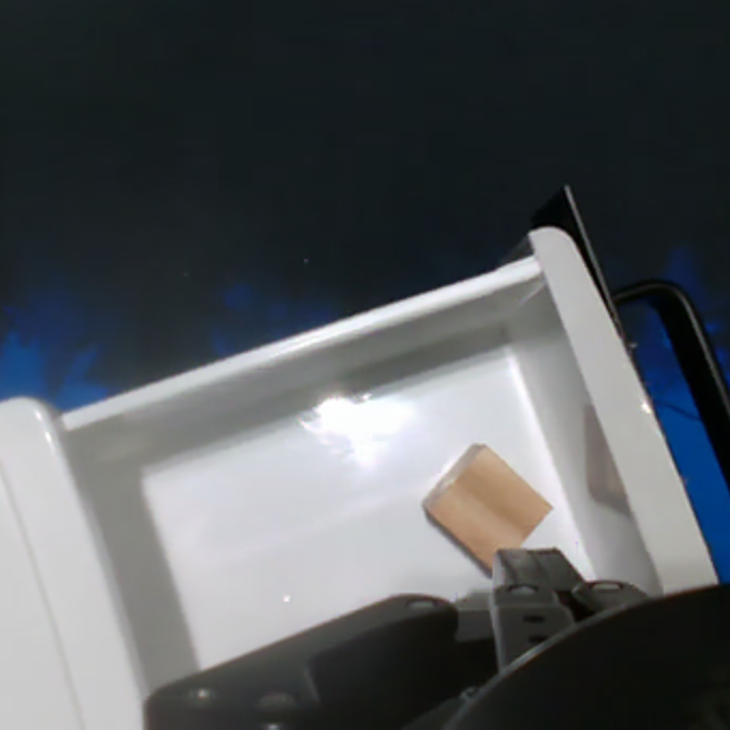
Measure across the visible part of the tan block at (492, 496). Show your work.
Real span ≈ 3.0 cm
Endpoints: (452, 541), (515, 473)
Apparent span = √((515 - 452)² + (541 - 473)²) = 93 px
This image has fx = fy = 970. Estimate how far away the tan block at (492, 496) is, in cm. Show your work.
Depth = focal length × real span / apparent span = 970 × 3.0 / 93 = 31.3 cm
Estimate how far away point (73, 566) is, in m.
0.244
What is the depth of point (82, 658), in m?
0.242
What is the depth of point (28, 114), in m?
0.460
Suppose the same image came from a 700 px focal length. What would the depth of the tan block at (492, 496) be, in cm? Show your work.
Depth = focal length × real span / apparent span = 700 × 3.0 / 93 = 22.6 cm
